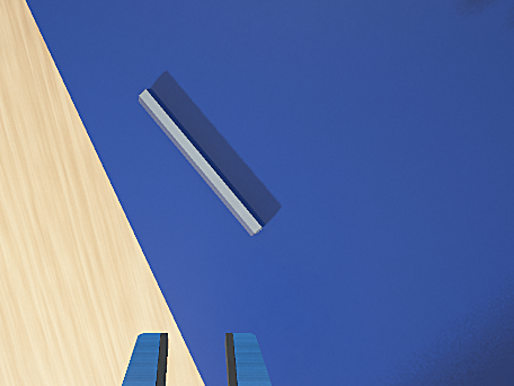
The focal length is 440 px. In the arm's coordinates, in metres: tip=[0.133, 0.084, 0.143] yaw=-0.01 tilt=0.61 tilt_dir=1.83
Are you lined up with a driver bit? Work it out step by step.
Driver bit: pixel (201, 161)
Spot straight below the gripper: (229, 294)
Gap right in the picture ≈ -0.012 m
Gap up in the picture ≈ 0.061 m
Picture right, in the arm's axes = (cos(yaw), sin(yaw)) = (cos(-0.01), sin(-0.01)) = (1.000, -0.010)
Picture up, in the arm's axes = (-sin(yaw), cos(yaw)) = (0.010, 1.000)
Move = gap right × picture right + gap up × picture up = -0.012 × (1.000, -0.010) + 0.061 × (0.010, 1.000) = (-0.011, 0.061) m
New position = tip + move = (0.133, 0.084) + (-0.011, 0.061) = (0.122, 0.145) m
Distance to move = √((-0.011)² + 0.061²) = 0.062 m
Lined up (within 0.02 m)? 0.062 ≥ 0.02, so no
